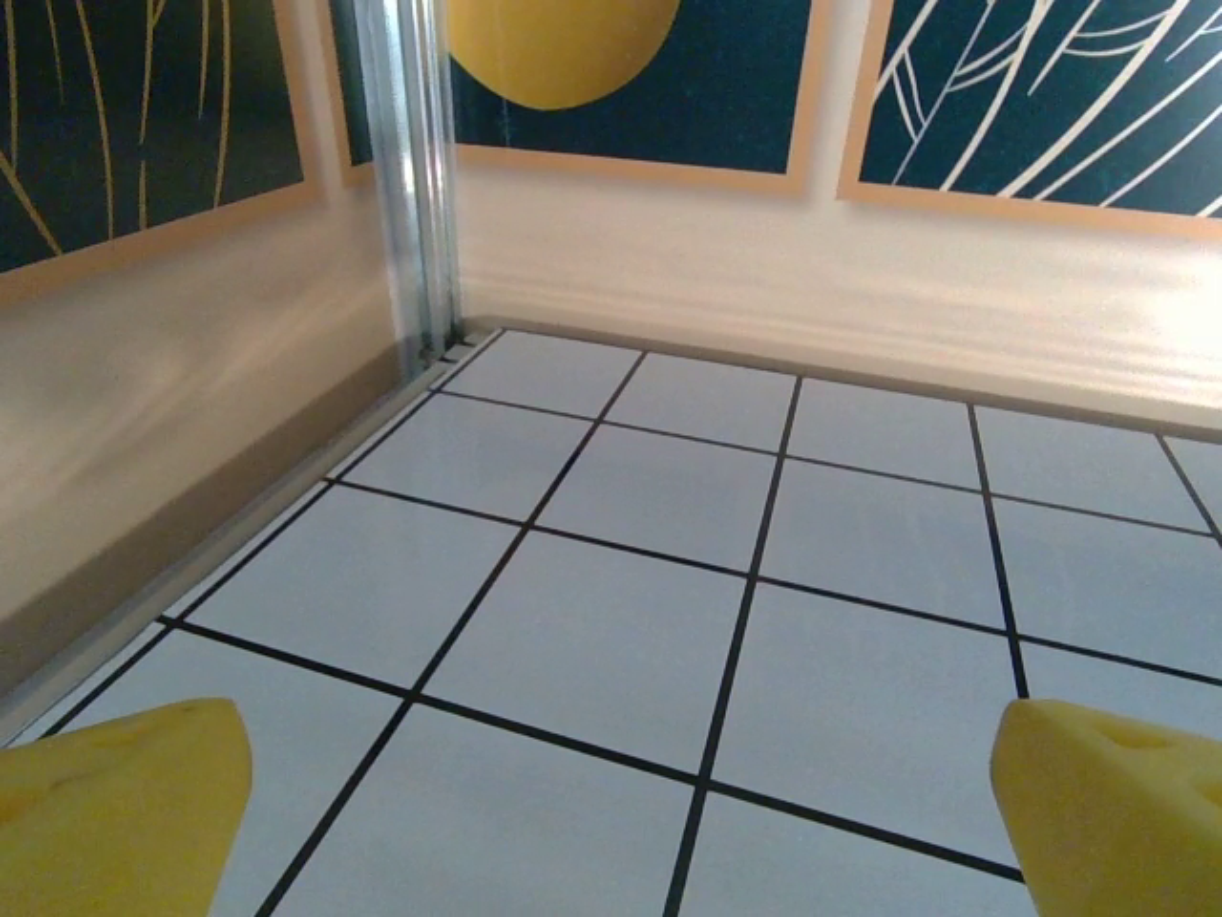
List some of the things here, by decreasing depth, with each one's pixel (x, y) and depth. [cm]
1. framed botanical art print: [1100, 113], 38.3 cm
2. framed botanical art print: [130, 130], 31.3 cm

